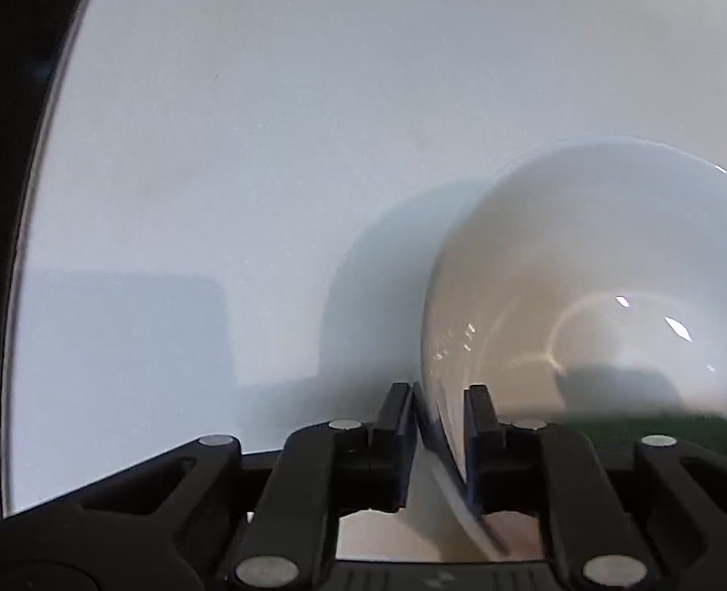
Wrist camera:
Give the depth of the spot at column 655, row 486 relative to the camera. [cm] 7.7
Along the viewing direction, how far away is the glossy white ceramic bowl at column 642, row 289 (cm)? 19.9
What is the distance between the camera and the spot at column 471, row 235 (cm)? 16.4
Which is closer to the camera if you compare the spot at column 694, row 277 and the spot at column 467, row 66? spot at column 694, row 277
